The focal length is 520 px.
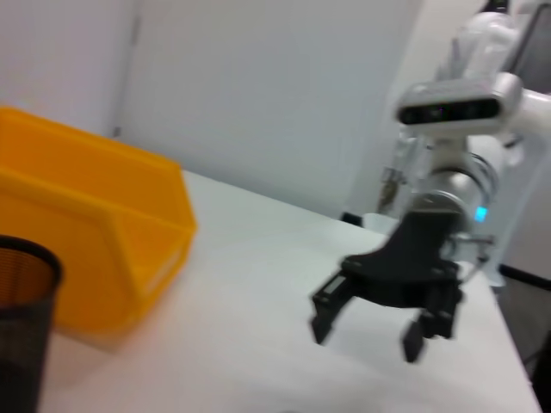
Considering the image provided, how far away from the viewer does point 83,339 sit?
41.8cm

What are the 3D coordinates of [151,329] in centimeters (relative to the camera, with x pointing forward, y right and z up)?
(45.1, -10.1, -10.4)

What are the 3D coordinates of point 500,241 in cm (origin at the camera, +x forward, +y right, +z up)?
(204.1, 89.1, -12.7)

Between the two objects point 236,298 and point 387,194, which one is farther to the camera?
point 387,194

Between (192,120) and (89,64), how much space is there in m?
0.187

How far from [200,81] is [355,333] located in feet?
1.550

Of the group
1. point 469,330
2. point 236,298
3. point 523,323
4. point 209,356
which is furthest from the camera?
point 523,323

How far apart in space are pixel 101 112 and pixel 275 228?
317 millimetres

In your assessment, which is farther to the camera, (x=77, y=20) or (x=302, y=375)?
(x=77, y=20)

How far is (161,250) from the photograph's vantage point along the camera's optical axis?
51.0 centimetres

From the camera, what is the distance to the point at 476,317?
64.2cm

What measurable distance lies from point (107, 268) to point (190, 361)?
106 mm

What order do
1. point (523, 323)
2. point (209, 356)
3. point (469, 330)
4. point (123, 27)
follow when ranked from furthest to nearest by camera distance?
1. point (523, 323)
2. point (123, 27)
3. point (469, 330)
4. point (209, 356)

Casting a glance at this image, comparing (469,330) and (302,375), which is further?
(469,330)

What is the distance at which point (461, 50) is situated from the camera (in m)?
1.892

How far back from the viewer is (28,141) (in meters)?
0.504

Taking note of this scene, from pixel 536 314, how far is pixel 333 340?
90.08 inches

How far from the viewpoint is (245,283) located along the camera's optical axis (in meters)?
0.564

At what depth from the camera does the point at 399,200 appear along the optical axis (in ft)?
8.215

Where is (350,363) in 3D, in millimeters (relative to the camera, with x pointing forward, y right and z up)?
(486, 75, -143)

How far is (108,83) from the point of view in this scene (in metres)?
0.782

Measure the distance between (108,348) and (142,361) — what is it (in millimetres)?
29

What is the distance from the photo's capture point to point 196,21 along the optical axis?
789 mm
